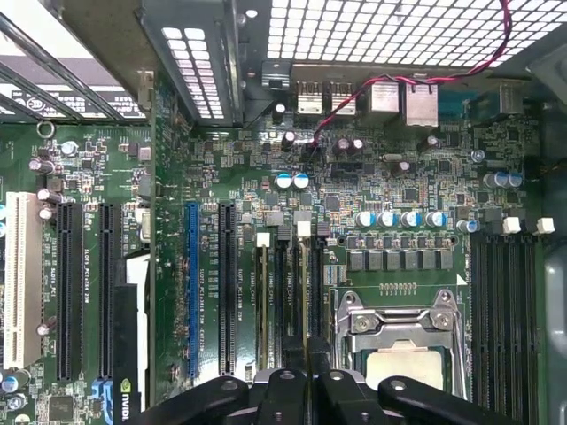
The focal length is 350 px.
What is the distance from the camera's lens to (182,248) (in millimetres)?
162

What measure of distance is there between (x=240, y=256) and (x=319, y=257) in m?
0.043

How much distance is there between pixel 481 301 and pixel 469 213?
0.050m

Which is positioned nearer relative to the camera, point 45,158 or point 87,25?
point 87,25

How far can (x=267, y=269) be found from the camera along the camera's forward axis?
7.41 inches

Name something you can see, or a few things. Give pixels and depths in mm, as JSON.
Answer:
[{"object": "white latch", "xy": [304, 228], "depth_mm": 177}, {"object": "motherboard", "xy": [399, 178], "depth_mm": 201}, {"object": "processor socket", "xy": [402, 341], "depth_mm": 193}]

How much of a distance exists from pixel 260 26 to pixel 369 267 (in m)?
0.131

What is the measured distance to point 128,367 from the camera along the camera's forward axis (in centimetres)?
11.9

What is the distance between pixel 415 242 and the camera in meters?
0.200

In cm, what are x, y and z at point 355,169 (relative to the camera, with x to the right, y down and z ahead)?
(4.0, -2.6, 19.0)

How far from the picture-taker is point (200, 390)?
0.101 metres

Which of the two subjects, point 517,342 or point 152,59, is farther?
point 517,342

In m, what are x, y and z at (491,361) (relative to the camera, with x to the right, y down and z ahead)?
(0.121, 0.083, 0.200)

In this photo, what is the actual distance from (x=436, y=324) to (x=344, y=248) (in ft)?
0.217

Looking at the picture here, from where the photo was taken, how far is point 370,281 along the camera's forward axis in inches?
7.79

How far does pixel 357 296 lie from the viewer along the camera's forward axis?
0.640 ft

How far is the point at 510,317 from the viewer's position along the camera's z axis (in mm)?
201

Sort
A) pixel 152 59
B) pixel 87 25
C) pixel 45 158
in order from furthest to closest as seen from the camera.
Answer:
pixel 45 158 > pixel 152 59 > pixel 87 25
